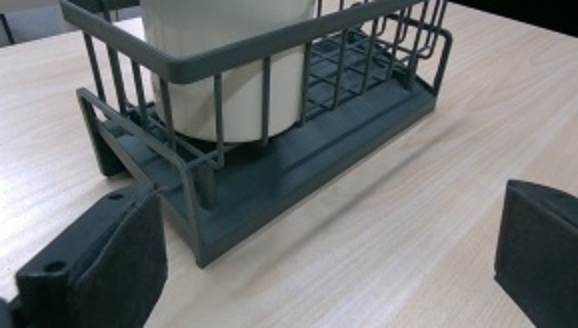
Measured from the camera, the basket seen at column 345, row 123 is 11.2 inches away.
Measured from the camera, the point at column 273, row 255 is 8.6 inches away.
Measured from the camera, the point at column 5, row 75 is 14.3 inches away.
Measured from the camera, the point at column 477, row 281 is 8.3 inches away.
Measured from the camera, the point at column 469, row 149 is 12.0 inches away.
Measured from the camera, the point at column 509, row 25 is 21.1 inches away.
